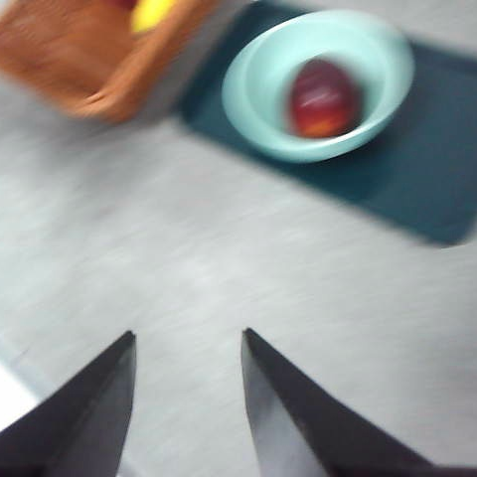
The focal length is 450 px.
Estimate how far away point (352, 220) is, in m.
0.34
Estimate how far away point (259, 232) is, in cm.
35.8
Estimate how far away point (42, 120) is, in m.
0.48
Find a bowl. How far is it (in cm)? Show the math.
Pixel: (263, 87)
Edge pixels: (235, 127), (407, 41)
Span in pixels = sqrt((407 - 235)^2 + (127 - 41)^2) = 192 px
True span: about 16.0 cm
Depth = focal length * true span / span in pixels = 450 * 16.0 / 192 = 37.5 cm
